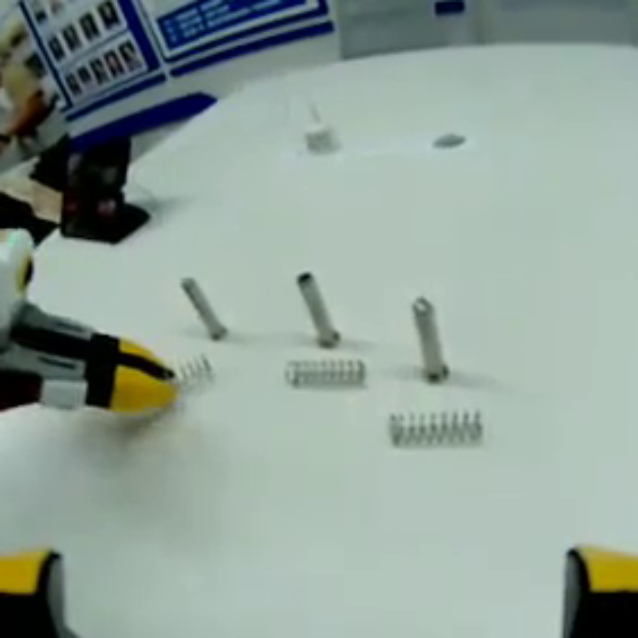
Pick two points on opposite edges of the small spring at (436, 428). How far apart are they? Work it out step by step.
Actual span ≈ 5.2 cm
Edge pixels: (389, 431), (482, 427)
Apparent span = √((482 - 389)² + (431 - 427)²) = 93 px
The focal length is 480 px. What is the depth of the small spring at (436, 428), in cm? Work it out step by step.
Depth = focal length · actual span / apparent span = 480 · 5.2 / 93 = 26.8 cm
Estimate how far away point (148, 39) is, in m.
2.43
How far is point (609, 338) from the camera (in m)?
0.26
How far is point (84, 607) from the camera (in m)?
0.23
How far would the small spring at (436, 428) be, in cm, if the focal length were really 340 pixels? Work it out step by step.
Depth = focal length · actual span / apparent span = 340 · 5.2 / 93 = 19.0 cm
